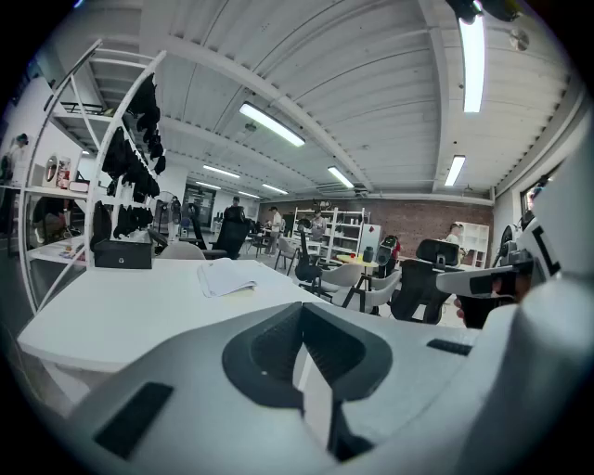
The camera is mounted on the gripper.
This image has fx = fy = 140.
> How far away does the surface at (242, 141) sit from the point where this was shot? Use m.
2.786 metres
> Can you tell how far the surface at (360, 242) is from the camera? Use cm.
391.5 centimetres
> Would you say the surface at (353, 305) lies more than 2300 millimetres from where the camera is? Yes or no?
no
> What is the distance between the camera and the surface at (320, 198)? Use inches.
201.7 inches
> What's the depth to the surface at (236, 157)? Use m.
3.491 metres
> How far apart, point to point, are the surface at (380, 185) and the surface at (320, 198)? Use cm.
212.3 centimetres
